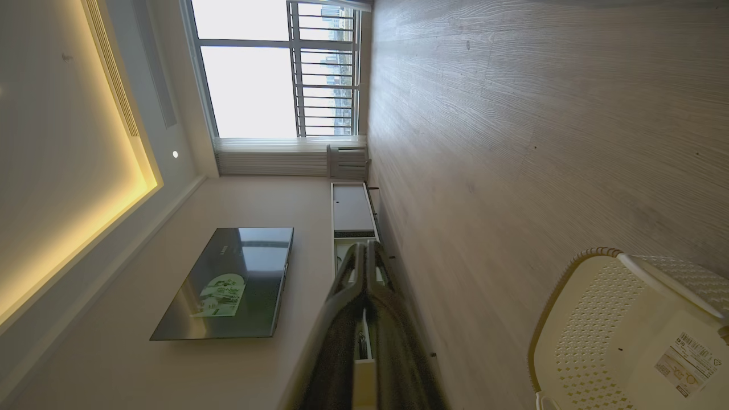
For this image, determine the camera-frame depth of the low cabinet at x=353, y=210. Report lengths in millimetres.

It's roughly 2411 mm from the lens.

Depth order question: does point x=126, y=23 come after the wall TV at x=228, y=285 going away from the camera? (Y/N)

Y

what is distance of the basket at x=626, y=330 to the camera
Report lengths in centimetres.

The depth is 40.0 cm.

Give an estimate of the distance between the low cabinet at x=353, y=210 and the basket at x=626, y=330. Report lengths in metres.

Somewhere around 2.069 m.

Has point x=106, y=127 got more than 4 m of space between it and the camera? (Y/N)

N

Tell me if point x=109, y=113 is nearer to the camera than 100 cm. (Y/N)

N

